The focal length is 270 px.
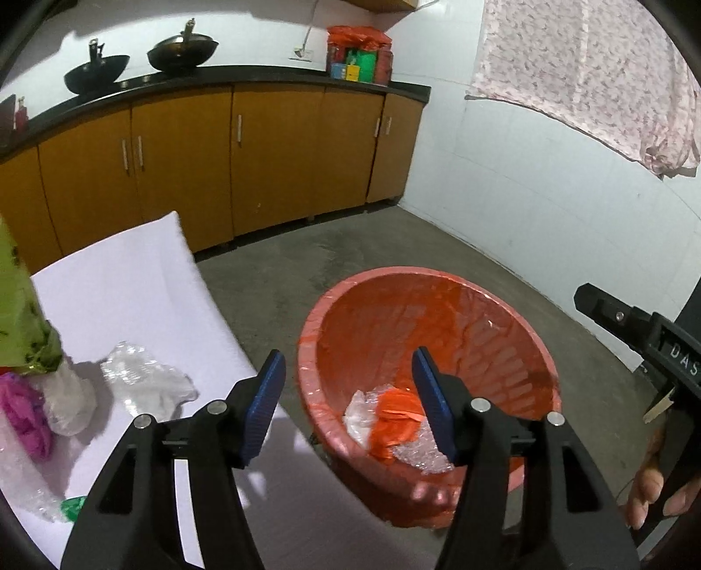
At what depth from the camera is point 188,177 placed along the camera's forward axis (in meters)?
0.783

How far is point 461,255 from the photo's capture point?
53.66 inches

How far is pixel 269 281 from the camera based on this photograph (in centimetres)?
99.7

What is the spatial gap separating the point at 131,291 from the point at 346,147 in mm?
1188

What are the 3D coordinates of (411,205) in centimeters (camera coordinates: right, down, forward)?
(39.8, -51.5, 166.1)

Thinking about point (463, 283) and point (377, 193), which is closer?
point (463, 283)

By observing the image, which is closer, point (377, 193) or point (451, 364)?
point (451, 364)

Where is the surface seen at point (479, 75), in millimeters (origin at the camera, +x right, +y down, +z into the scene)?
(698, -1129, 994)

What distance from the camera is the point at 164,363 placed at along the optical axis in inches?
6.61

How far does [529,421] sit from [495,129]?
1487 mm

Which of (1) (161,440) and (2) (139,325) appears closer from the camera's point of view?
(1) (161,440)

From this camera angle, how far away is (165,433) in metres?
0.062

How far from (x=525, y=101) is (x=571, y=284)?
0.969 meters

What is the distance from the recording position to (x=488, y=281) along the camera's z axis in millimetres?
1209

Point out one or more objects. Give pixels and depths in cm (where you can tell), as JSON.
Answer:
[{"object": "clear plastic bag", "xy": [357, 417]}, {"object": "green bag", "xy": [22, 316]}, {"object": "crumpled orange bag", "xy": [397, 421], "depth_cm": 30.5}, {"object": "white tiled wall", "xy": [548, 211], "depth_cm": 103.4}, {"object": "white table", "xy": [132, 281], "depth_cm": 22.6}, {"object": "pink wad", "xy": [24, 415]}]

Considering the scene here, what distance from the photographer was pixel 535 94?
0.847 meters

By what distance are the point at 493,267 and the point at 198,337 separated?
1.460m

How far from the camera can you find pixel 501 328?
0.298 metres
